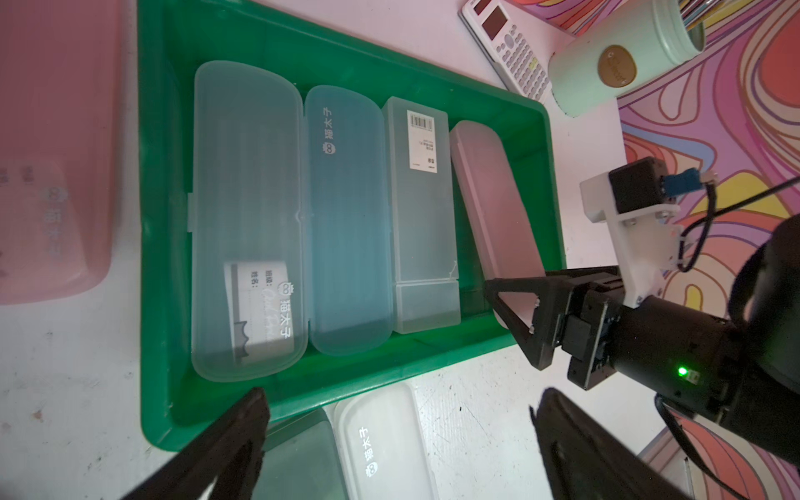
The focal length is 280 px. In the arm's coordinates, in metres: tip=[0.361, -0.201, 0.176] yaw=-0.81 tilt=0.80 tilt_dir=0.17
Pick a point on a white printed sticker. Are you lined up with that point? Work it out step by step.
White printed sticker: pixel (420, 122)
Where the gripper would land if it went straight down: (313, 346)
Offset right in the picture ≈ 0.095 m
Offset up in the picture ≈ 0.194 m
Picture right, in the arm's axes = (cos(yaw), sin(yaw)) = (cos(-0.81), sin(-0.81)) = (0.689, -0.724)
Picture up, in the arm's axes = (-sin(yaw), cos(yaw)) = (0.724, 0.689)
Move = offset right × picture right + offset up × picture up = 0.095 × (0.689, -0.724) + 0.194 × (0.724, 0.689) = (0.206, 0.065) m
New position = tip + move = (0.361, -0.201) + (0.206, 0.065) = (0.567, -0.136) m
Length of the move = √(0.206² + 0.065²) = 0.216 m
Lined up (within 0.02 m)? 0.216 ≥ 0.02, so no
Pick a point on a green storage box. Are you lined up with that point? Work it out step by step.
Green storage box: pixel (190, 32)
Where the gripper would land if it went straight down: (313, 346)
Offset right in the picture ≈ -0.089 m
Offset up in the picture ≈ 0.187 m
Picture right, in the arm's axes = (cos(yaw), sin(yaw)) = (cos(-0.81), sin(-0.81)) = (0.689, -0.724)
Picture up, in the arm's axes = (-sin(yaw), cos(yaw)) = (0.724, 0.689)
Move = offset right × picture right + offset up × picture up = -0.089 × (0.689, -0.724) + 0.187 × (0.724, 0.689) = (0.074, 0.193) m
New position = tip + move = (0.361, -0.201) + (0.074, 0.193) = (0.435, -0.008) m
Length of the move = √(0.074² + 0.193²) = 0.207 m
Lined up (within 0.02 m)? 0.207 ≥ 0.02, so no
